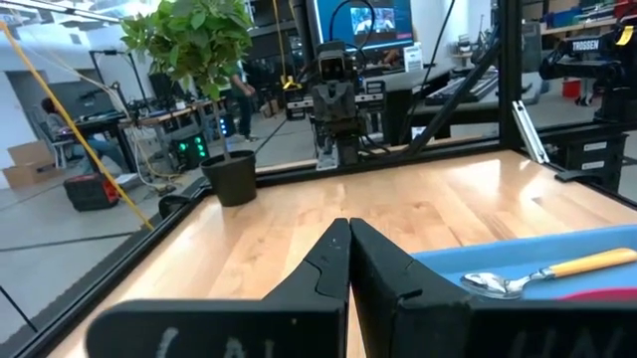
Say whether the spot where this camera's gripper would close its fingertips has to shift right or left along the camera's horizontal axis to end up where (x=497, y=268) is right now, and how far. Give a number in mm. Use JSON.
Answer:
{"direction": "right", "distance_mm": 190}

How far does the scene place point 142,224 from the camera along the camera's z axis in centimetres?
308.7

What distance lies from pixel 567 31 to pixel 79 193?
6703 mm

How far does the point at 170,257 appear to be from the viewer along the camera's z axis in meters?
0.53

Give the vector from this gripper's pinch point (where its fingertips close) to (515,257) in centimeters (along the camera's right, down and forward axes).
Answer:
(21.0, 6.6, 25.3)

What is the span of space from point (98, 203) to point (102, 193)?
0.489 ft

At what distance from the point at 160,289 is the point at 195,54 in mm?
411

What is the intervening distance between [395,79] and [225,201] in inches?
32.84

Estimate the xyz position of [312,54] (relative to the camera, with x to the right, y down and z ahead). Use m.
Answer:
(-0.031, -0.443, 1.112)

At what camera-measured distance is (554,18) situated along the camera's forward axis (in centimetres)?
471.5

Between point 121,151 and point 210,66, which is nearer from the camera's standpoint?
point 210,66

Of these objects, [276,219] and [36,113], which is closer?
[276,219]

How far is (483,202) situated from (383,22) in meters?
1.04

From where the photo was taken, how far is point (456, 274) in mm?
366

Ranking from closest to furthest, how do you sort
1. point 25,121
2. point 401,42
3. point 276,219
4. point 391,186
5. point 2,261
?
point 276,219 < point 391,186 < point 401,42 < point 2,261 < point 25,121

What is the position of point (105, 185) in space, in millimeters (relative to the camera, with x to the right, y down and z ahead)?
(-2534, 39, 3745)

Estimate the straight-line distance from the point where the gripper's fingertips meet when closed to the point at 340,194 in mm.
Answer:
547

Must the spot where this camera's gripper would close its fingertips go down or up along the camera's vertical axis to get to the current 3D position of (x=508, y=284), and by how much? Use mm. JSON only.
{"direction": "down", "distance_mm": 85}

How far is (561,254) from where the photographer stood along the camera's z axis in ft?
1.17

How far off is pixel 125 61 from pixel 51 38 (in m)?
1.00

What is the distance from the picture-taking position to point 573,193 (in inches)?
19.26

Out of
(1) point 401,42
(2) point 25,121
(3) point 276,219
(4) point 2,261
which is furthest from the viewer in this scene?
(2) point 25,121

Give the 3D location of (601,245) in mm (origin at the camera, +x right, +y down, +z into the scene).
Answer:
(311, 70, 354)

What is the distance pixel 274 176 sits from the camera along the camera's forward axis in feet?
2.59

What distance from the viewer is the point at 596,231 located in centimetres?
36.0

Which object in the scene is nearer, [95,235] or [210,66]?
[210,66]

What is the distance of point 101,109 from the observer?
396.2 centimetres
